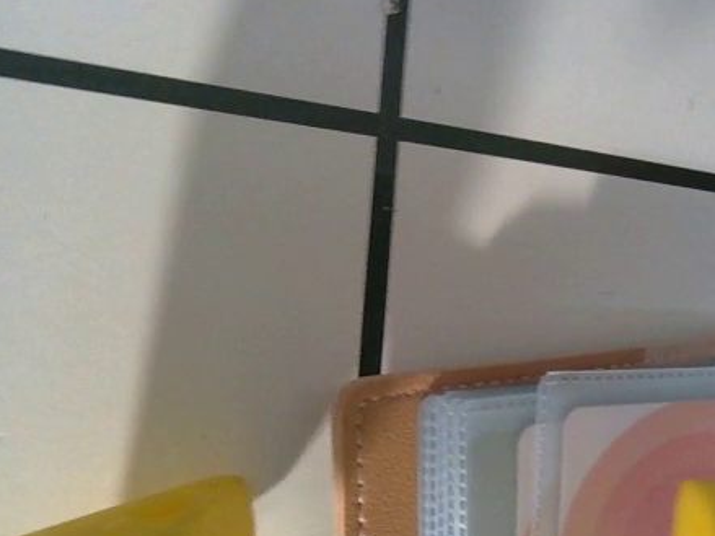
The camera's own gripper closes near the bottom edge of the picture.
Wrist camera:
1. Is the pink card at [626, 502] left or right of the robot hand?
Right
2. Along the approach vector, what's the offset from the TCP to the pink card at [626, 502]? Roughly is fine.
Approximately 1cm
